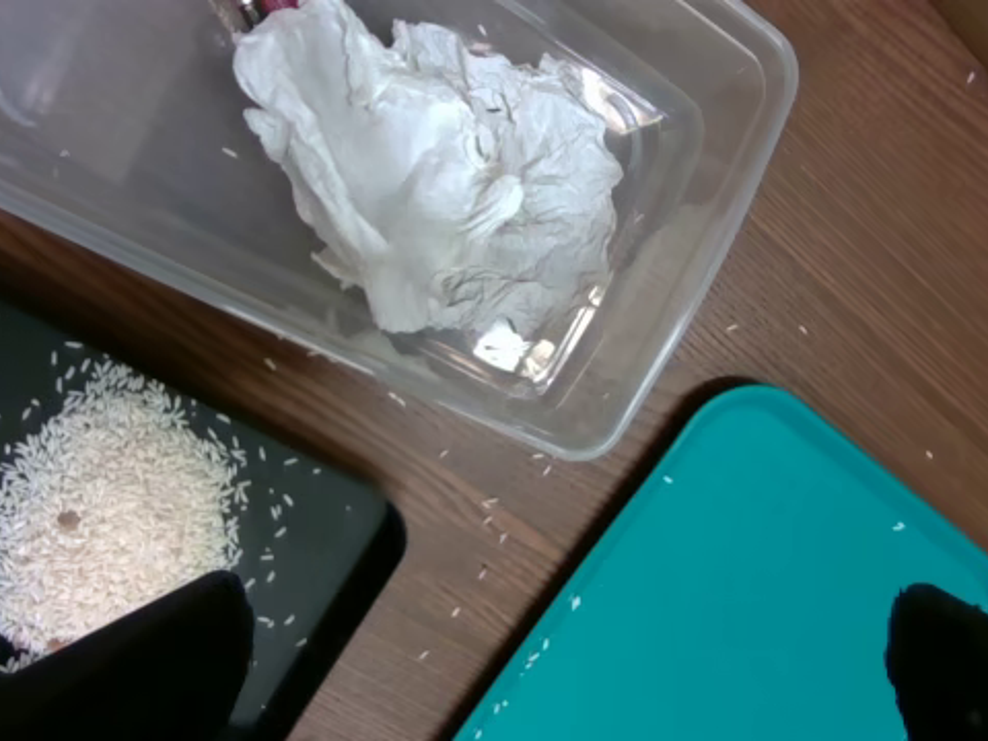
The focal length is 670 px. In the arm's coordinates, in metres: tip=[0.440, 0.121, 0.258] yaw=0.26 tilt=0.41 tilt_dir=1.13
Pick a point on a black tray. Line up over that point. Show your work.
Black tray: at (338, 548)
Spot straight below the gripper: (436, 365)
Gap right in the picture ≈ -0.051 m
Gap up in the picture ≈ -0.096 m
Picture right, in the arm's axes = (cos(yaw), sin(yaw)) = (cos(0.26), sin(0.26)) = (0.966, 0.257)
Picture up, in the arm's axes = (-sin(yaw), cos(yaw)) = (-0.257, 0.966)
Move = gap right × picture right + gap up × picture up = -0.051 × (0.966, 0.257) + (-0.096) × (-0.257, 0.966) = (-0.025, -0.106) m
New position = tip + move = (0.440, 0.121) + (-0.025, -0.106) = (0.415, 0.015) m
Distance to move = √((-0.025)² + (-0.106)²) = 0.109 m
Lined up to begin with (within 0.02 m)? 0.109 ≥ 0.02, so no
